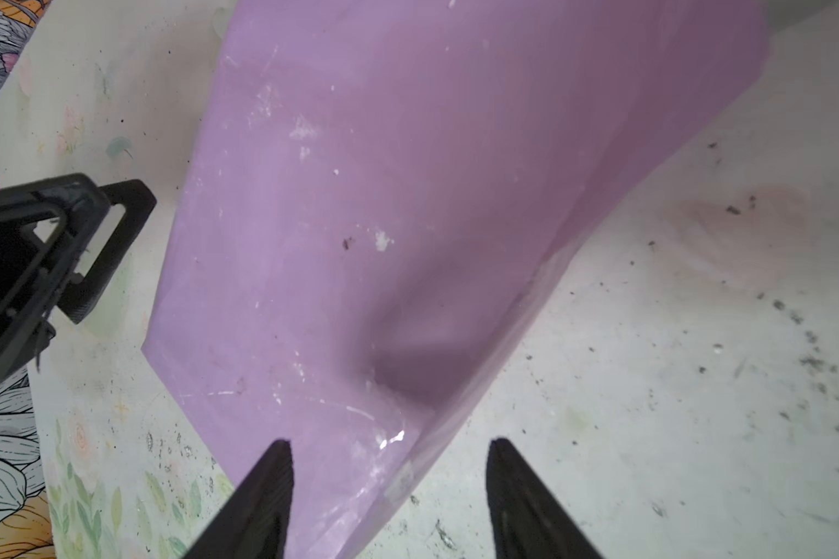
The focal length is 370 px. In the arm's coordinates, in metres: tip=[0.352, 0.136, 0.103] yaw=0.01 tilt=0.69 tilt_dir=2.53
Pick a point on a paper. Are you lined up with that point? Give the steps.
Paper: at (387, 220)
Where the gripper would land, going straight down: (496, 350)
Gap right in the image ~ -0.012 m
Gap up in the image ~ 0.057 m
Image right, in the arm's axes = (cos(yaw), sin(yaw)) = (cos(0.01), sin(0.01)) = (1.000, 0.010)
Image up, in the arm's axes = (-sin(yaw), cos(yaw)) = (-0.010, 1.000)
Move = gap right * image right + gap up * image up = -0.012 * (1.000, 0.010) + 0.057 * (-0.010, 1.000) = (-0.013, 0.057) m
New position = tip + move = (0.352, 0.136) + (-0.013, 0.057) = (0.339, 0.193) m
Length of the move = sqrt((-0.013)**2 + 0.057**2) = 0.058 m
Lined up (within 0.02 m)? 0.058 >= 0.02, so no
